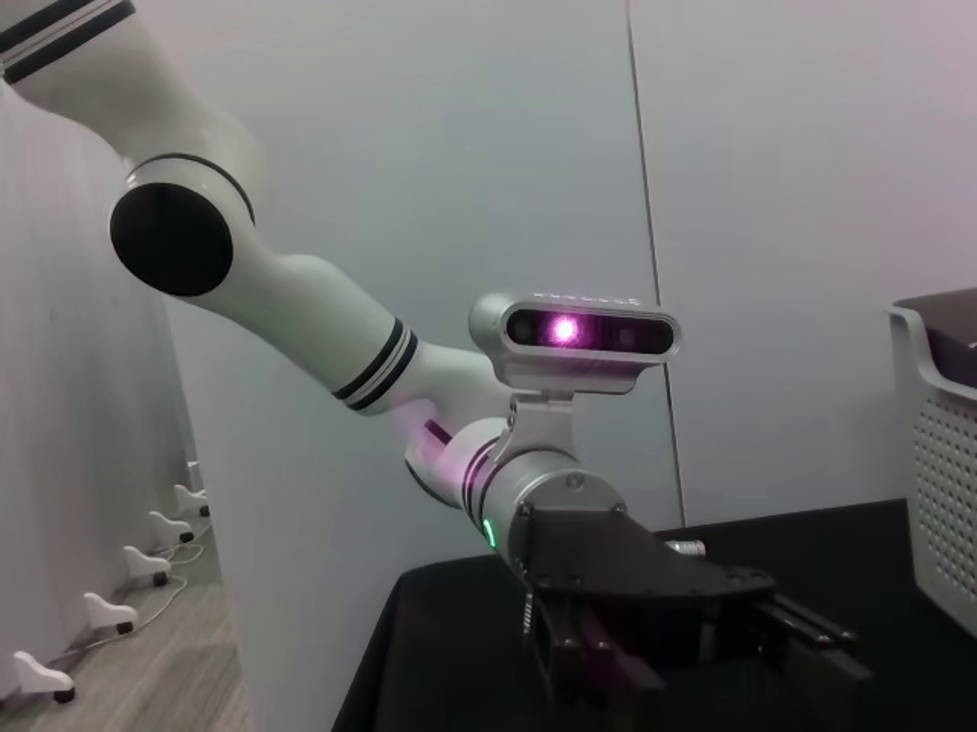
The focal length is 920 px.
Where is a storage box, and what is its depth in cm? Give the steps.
Location: (938, 443)
Endpoints: (931, 295), (931, 600)
Size in pixels = 600 - 295 = 305 px
Actual size: about 19.2 cm
Depth = focal length * actual size / size in pixels = 920 * 19.2 / 305 = 57.9 cm
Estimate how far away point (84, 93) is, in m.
0.411
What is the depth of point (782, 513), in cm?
79.9
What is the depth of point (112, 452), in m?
2.984
